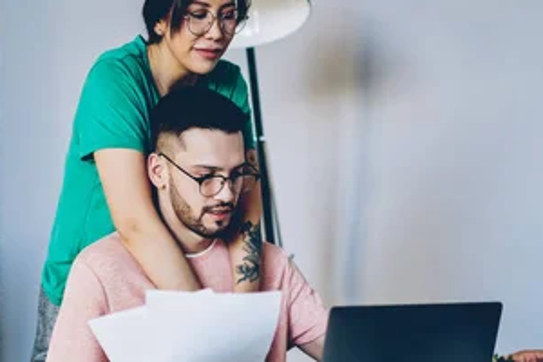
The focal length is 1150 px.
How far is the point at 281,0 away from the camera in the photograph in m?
2.69

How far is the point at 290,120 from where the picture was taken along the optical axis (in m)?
3.28

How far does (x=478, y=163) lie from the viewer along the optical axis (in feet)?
10.3

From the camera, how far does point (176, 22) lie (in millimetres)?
2231

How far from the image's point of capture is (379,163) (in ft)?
10.5

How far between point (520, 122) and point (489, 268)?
0.40m

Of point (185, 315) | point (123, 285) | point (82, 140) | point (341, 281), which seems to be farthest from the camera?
point (341, 281)

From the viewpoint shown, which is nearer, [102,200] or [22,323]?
[102,200]

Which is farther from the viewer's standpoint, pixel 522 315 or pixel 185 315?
pixel 522 315

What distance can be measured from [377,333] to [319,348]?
55 centimetres

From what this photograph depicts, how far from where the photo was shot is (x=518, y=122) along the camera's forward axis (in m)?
3.11

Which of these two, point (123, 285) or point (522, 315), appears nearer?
point (123, 285)

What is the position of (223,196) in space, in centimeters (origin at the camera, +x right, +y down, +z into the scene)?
(-8, 3, 192)

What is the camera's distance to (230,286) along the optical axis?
6.68 feet

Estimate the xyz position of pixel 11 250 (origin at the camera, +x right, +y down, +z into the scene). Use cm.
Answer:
(-79, 21, 348)

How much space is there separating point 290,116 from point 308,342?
4.16ft

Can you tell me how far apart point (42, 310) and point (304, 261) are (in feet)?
3.16

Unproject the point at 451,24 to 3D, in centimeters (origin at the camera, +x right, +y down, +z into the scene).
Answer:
(49, -43, 316)

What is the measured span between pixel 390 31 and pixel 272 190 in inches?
22.9

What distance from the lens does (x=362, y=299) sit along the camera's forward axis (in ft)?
10.5

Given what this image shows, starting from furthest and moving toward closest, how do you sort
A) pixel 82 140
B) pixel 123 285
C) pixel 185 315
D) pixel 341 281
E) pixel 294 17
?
pixel 341 281, pixel 294 17, pixel 82 140, pixel 123 285, pixel 185 315

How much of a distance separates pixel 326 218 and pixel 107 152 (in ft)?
3.80

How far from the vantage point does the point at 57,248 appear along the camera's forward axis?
2.43 m
